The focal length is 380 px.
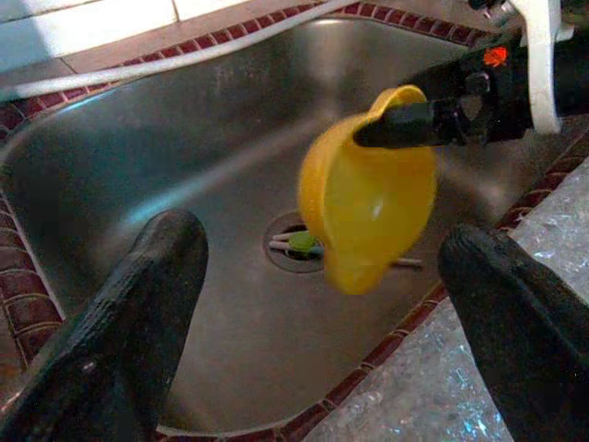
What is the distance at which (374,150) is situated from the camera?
25.6 centimetres

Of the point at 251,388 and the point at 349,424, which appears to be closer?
the point at 349,424

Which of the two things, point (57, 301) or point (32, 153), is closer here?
point (57, 301)

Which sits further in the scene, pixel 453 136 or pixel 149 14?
pixel 149 14

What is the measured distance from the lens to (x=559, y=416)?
6.1 centimetres

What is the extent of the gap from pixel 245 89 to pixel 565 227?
0.352 m

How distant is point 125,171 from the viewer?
0.368m

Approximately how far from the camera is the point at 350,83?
471 millimetres

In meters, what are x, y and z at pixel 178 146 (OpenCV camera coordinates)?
(-0.128, -0.078, 0.396)

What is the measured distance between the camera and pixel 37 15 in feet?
1.113

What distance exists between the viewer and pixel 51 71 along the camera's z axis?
34.1 cm

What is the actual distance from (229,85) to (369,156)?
0.215 metres

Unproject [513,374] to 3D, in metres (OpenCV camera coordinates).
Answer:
(0.042, 0.030, 0.072)

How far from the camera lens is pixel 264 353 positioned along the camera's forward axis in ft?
1.003

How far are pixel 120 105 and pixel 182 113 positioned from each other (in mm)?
62

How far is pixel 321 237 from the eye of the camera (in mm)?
265

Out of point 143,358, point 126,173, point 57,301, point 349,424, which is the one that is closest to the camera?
point 143,358

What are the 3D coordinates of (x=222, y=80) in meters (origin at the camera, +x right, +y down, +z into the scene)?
(-0.080, -0.148, 0.393)

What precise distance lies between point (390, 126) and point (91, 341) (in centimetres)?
20.9

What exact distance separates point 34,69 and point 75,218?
5.93 inches

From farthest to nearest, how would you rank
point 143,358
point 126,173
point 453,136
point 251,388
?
point 126,173
point 251,388
point 453,136
point 143,358

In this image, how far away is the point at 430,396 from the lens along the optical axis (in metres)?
0.108
